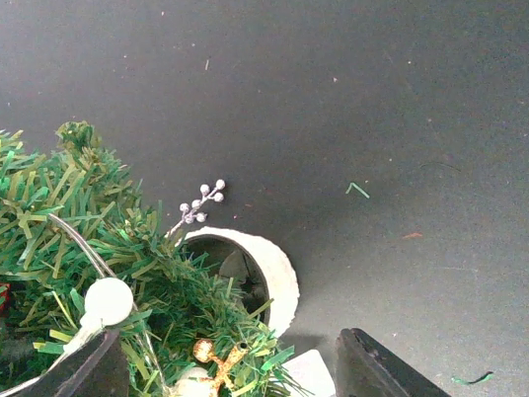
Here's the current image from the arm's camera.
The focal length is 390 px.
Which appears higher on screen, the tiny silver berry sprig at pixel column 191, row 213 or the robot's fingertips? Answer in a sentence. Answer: The tiny silver berry sprig at pixel column 191, row 213 is higher in the image.
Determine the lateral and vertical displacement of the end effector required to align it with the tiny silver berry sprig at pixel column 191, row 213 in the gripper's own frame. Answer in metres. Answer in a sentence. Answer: Aligning the claw with the tiny silver berry sprig at pixel column 191, row 213 in the gripper's own frame takes 0.034 m to the left and 0.087 m down.
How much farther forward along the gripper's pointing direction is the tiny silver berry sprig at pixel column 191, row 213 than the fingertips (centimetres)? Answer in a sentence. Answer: The fingertips would come level with the tiny silver berry sprig at pixel column 191, row 213 after a forward move of 25.7 cm.
